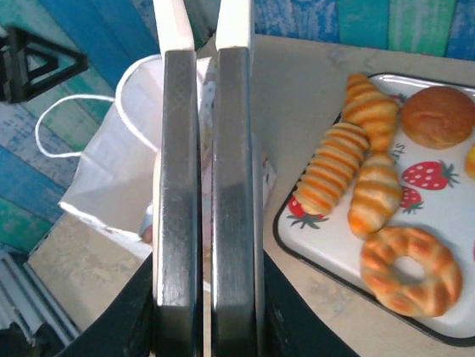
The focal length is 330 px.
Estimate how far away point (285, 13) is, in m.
0.718
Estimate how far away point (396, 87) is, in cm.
55.0
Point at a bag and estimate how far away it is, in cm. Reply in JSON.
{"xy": [108, 195], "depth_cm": 38.9}
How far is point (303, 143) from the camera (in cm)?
57.4
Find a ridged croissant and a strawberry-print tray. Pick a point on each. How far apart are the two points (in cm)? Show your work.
Ridged croissant: pixel (336, 161), depth: about 47.9 cm
Strawberry-print tray: pixel (438, 204), depth: about 43.6 cm
Difference in the image plane: about 13.1 cm
Depth difference = 47.9 - 43.6 = 4.3 cm
Straight-line distance = sqrt(difference in the image plane^2 + depth difference^2) = sqrt(13.1^2 + 4.3^2) = 13.8 cm
